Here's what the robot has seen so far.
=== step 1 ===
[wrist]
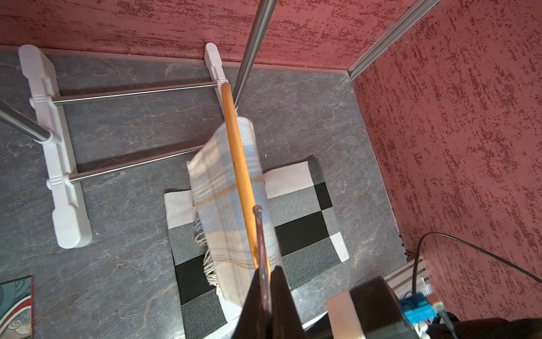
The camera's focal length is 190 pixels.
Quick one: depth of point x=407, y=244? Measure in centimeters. 73.2
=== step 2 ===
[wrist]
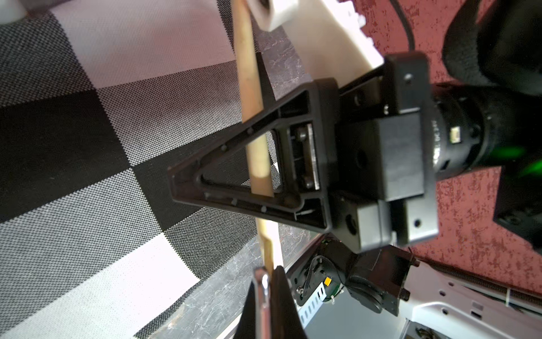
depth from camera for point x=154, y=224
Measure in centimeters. 20.7
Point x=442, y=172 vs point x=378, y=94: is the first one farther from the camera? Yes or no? yes
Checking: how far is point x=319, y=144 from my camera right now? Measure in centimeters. 8.3
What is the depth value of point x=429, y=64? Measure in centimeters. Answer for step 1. 59.6
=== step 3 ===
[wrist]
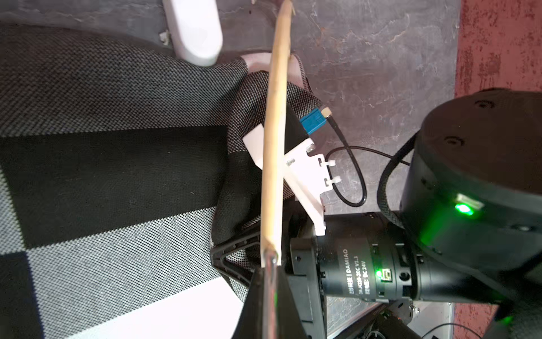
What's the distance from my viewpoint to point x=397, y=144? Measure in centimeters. 32.9
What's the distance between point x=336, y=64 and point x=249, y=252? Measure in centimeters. 23.9
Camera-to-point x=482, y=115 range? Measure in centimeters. 8.5
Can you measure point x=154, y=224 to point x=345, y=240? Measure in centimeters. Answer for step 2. 20.4
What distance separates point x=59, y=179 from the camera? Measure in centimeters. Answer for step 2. 16.3
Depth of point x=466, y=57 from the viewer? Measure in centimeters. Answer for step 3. 42.5
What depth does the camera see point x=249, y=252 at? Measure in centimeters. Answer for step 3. 17.2
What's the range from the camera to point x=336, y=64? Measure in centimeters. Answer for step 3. 25.0
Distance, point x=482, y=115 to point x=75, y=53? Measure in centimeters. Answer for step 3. 24.0
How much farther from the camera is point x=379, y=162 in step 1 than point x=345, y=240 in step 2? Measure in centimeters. 71.2
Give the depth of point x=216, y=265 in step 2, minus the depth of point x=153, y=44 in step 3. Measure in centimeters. 8.9
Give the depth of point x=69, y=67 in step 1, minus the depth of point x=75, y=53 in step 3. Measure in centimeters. 30.3
